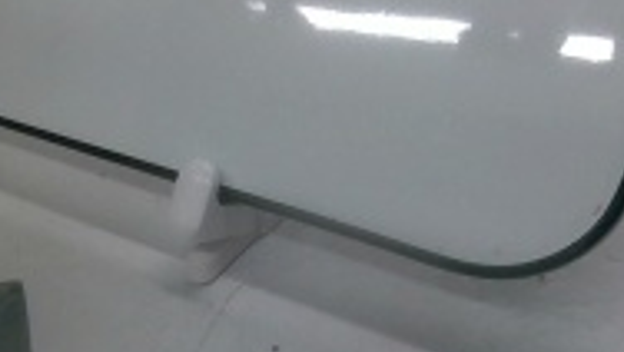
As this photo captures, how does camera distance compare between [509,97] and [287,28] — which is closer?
[509,97]

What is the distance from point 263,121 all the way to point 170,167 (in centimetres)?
3.2

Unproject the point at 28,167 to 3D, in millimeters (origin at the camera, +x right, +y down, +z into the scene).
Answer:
(-106, -3, 268)

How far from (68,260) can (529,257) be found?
0.456ft

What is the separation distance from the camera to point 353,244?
0.712 feet

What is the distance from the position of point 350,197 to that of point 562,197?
0.164 feet

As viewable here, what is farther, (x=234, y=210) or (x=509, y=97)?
(x=234, y=210)

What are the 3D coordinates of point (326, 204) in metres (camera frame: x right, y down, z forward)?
(0.004, 0.007, 0.184)

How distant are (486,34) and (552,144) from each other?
30 mm

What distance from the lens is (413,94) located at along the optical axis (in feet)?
0.58

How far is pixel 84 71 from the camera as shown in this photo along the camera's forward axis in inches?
8.89

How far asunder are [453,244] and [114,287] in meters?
0.10

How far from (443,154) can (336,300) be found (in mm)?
53

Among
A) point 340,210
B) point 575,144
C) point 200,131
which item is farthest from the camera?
point 200,131

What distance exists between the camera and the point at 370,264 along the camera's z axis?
0.687 feet

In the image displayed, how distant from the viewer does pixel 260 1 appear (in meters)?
0.20

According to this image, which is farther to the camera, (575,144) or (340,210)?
(340,210)

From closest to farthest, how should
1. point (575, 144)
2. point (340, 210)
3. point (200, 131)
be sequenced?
point (575, 144), point (340, 210), point (200, 131)

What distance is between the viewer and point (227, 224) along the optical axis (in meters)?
0.20

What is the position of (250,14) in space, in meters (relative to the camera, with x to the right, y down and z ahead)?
(-0.017, -0.043, 0.201)

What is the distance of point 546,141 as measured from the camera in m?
0.16

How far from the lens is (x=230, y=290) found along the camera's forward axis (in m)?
0.20

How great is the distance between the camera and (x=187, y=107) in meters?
0.21
